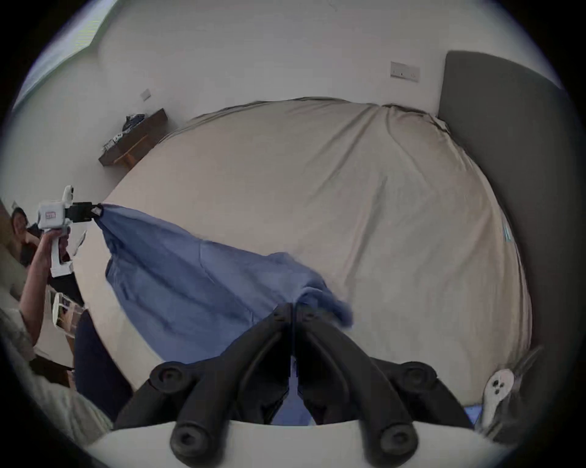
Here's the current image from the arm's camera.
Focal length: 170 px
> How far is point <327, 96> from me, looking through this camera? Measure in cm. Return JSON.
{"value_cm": 87.8}
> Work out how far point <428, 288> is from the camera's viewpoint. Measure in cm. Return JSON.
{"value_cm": 24.2}
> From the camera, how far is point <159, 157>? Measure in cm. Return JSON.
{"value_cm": 78.7}
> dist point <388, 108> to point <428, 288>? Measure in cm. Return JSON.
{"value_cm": 106.8}
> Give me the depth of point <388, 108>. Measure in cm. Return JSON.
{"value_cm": 76.5}
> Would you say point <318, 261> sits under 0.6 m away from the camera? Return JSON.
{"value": true}
